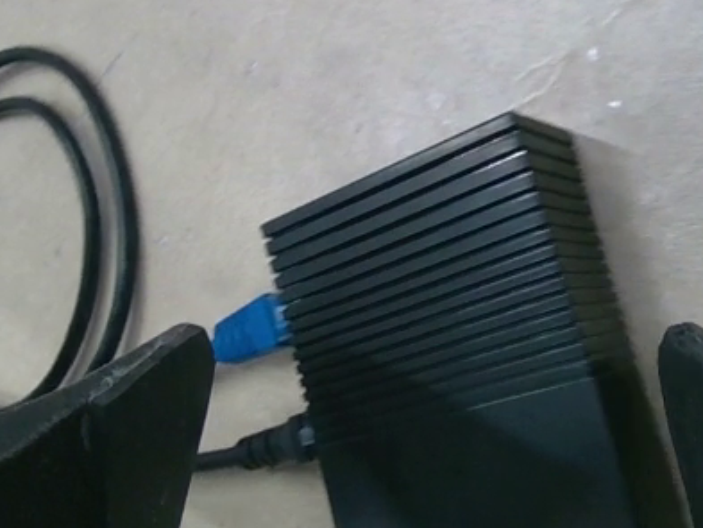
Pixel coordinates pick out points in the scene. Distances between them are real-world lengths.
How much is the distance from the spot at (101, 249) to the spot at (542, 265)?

Approximately 161 mm.

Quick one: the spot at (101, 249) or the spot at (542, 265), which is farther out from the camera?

The spot at (101, 249).

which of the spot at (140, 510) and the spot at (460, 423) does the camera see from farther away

The spot at (460, 423).

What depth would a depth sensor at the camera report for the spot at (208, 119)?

Approximately 227 mm.

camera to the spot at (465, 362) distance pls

Approximately 145 mm.

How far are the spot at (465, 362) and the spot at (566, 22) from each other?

Approximately 77 mm.

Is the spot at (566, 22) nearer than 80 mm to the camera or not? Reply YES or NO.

NO.

